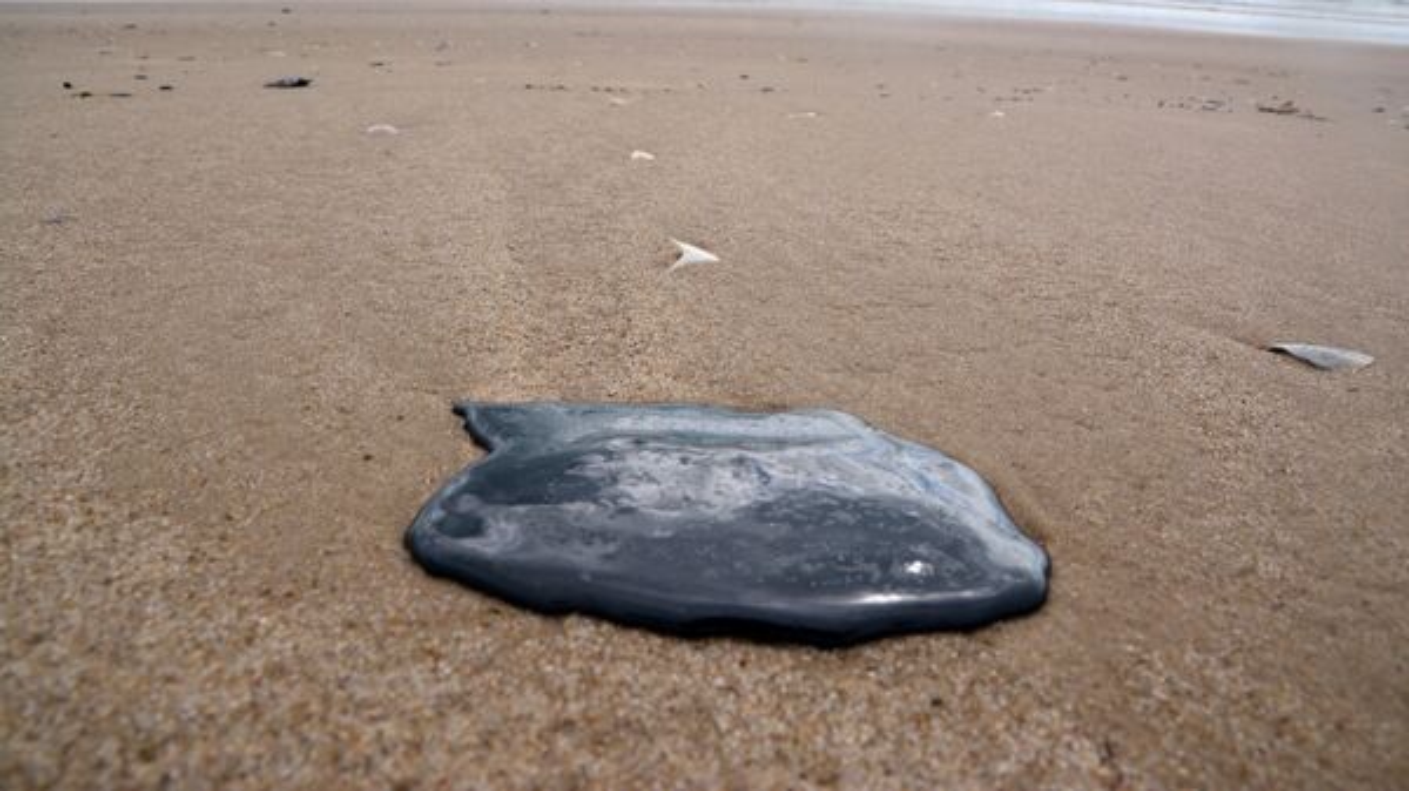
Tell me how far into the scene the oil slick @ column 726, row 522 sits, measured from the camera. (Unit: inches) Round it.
10 in
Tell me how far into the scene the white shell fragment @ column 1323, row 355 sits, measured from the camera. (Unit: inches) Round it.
15 in
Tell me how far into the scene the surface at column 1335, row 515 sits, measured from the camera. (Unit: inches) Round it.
12 in
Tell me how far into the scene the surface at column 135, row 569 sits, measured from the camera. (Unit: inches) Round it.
10 in
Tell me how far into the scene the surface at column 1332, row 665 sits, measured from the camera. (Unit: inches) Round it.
10 in
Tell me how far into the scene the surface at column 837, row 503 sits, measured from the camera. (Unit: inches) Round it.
11 in
